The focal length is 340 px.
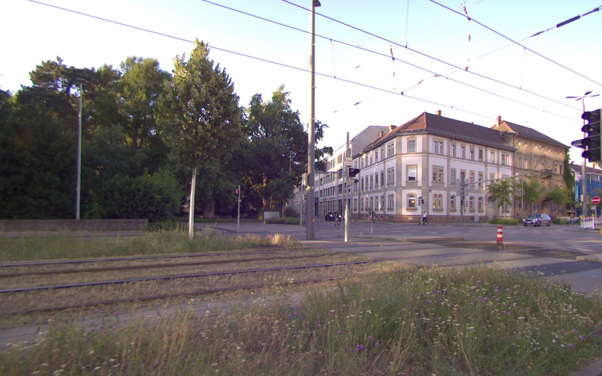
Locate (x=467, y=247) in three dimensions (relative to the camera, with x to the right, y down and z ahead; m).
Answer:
(6.03, 2.08, 12.53)

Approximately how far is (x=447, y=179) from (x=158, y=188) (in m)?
40.5

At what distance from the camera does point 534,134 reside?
67241mm

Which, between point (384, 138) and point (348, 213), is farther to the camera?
point (348, 213)

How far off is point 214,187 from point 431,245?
92.8ft

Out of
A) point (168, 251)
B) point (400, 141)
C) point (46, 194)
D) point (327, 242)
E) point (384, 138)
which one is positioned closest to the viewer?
point (168, 251)

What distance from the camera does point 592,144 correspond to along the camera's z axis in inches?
293

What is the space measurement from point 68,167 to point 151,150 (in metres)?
23.9

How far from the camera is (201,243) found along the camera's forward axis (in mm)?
11264

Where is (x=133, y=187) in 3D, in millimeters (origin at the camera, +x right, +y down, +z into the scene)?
(-11250, -27, 22922)

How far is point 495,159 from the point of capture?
58.2m

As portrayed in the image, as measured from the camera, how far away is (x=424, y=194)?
4741 cm

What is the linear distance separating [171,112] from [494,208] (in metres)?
58.5

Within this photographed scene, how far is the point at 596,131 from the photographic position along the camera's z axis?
24.2 ft

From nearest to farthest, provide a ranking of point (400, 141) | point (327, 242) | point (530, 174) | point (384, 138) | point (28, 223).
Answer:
point (327, 242) → point (28, 223) → point (400, 141) → point (384, 138) → point (530, 174)

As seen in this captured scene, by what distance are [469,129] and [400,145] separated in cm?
1632

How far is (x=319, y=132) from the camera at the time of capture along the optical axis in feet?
164

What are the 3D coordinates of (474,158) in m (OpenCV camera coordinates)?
(27.11, -4.39, 54.65)

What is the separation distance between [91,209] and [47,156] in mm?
3965

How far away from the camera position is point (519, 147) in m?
62.9

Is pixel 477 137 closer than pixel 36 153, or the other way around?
pixel 36 153

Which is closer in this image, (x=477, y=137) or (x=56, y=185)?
(x=56, y=185)

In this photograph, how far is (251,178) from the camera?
56.2 meters
